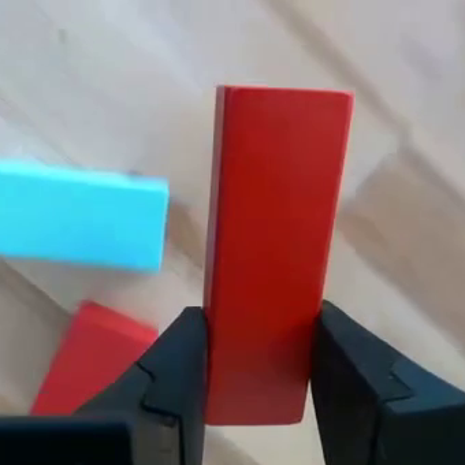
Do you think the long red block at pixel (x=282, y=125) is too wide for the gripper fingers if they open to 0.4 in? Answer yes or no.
yes
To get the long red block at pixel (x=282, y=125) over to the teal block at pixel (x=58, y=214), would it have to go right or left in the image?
left
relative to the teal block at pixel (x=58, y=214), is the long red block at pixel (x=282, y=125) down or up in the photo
up
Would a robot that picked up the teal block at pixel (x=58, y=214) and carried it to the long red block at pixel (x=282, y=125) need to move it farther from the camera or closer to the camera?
closer
